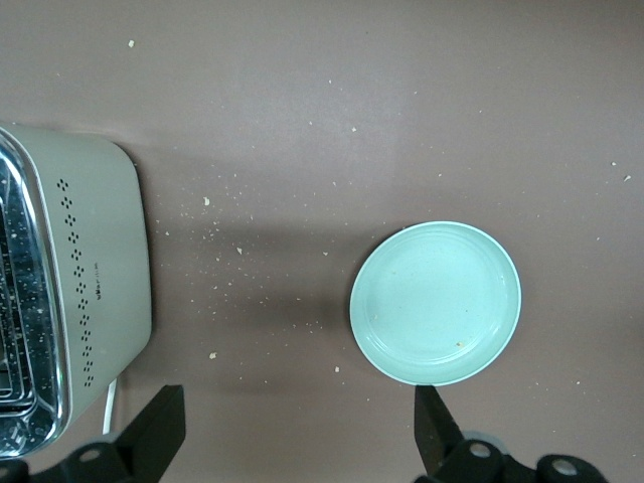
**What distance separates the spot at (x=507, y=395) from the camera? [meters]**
0.500 m

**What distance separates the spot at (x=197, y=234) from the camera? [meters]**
0.442 m

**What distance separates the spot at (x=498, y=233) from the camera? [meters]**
0.458 m

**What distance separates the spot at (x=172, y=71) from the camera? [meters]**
0.409 m

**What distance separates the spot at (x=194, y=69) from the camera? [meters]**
0.409 m

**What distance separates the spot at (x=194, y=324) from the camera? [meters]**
0.462 m

